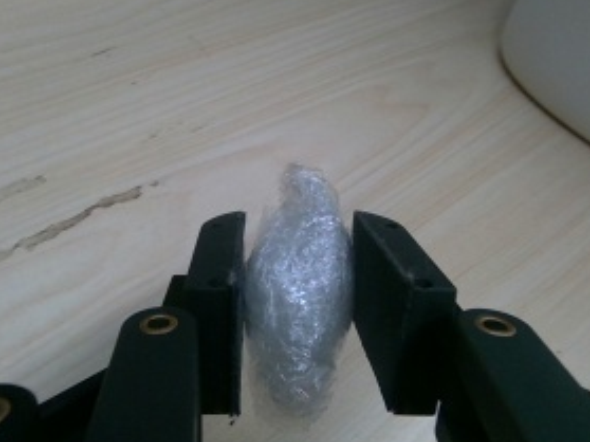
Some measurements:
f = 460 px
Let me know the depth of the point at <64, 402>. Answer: 61 millimetres
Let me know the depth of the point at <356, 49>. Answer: 251 millimetres
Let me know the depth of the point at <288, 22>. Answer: 252 millimetres
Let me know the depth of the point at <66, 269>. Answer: 152 millimetres
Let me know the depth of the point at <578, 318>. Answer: 188 millimetres
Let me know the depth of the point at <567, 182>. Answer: 228 millimetres
